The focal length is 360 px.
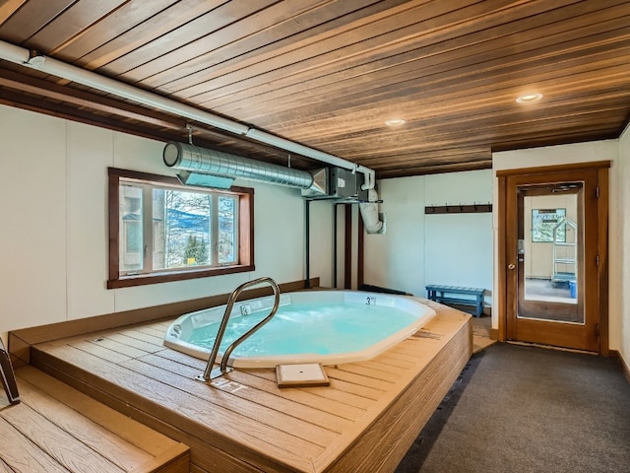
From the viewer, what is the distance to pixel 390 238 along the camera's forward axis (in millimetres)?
6238

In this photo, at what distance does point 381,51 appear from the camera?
1.99m

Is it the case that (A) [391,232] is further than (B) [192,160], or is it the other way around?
(A) [391,232]

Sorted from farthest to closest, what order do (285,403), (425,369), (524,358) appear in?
(524,358) → (425,369) → (285,403)

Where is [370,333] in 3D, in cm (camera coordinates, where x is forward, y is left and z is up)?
(404, -62, -108)

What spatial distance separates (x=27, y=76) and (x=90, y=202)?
1103mm

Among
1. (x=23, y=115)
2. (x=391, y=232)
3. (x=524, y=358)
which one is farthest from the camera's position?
(x=391, y=232)

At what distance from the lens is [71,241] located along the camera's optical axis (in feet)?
9.85

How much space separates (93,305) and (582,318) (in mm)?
4852

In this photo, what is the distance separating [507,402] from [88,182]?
382 cm

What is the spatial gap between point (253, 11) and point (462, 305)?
501cm

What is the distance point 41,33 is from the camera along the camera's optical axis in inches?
72.0

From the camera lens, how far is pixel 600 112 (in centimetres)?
296

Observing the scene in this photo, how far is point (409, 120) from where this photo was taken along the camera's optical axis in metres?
3.20

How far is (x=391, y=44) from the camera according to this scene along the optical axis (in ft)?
6.28

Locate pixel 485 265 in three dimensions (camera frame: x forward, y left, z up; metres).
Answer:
(5.42, -2.55, -0.43)

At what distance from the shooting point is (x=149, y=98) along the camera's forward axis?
99.9 inches

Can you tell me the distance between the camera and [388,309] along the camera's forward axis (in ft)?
14.8

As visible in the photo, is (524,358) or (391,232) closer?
(524,358)

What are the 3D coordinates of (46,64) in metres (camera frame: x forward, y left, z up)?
(2.01, 1.49, 0.95)

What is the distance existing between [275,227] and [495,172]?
2.87m

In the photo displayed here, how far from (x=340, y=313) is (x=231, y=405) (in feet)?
10.0

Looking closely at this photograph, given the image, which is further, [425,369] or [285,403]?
[425,369]
